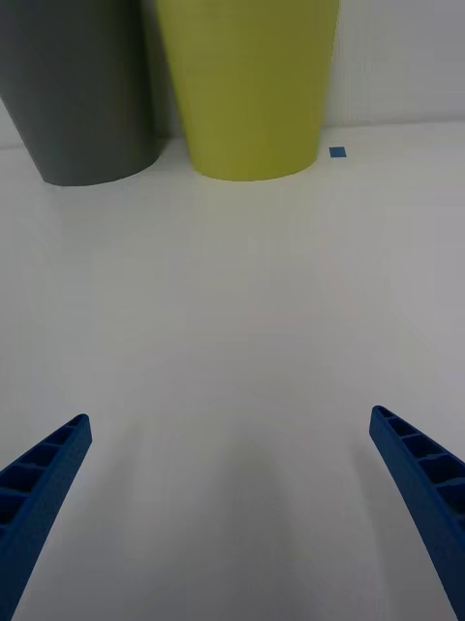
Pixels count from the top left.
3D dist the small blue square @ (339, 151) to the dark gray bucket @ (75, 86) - 0.310 meters
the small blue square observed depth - 0.473 meters
